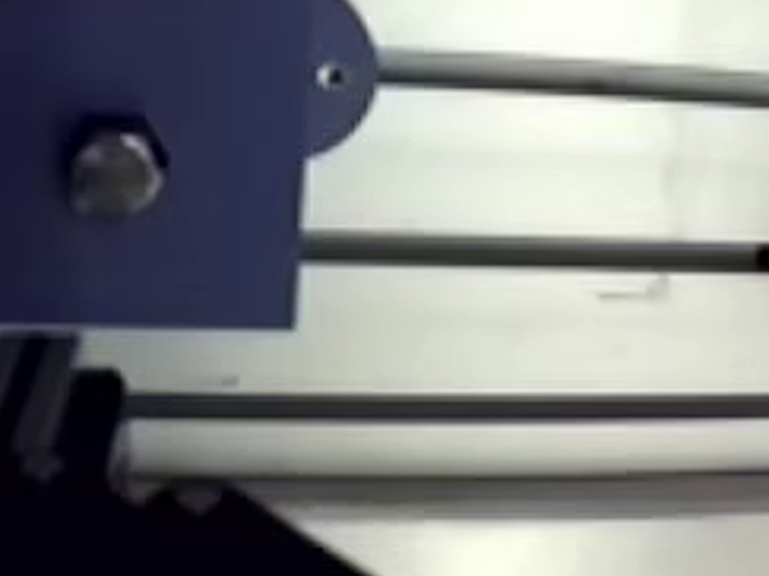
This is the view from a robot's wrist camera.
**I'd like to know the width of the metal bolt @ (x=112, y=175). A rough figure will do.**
2 cm.

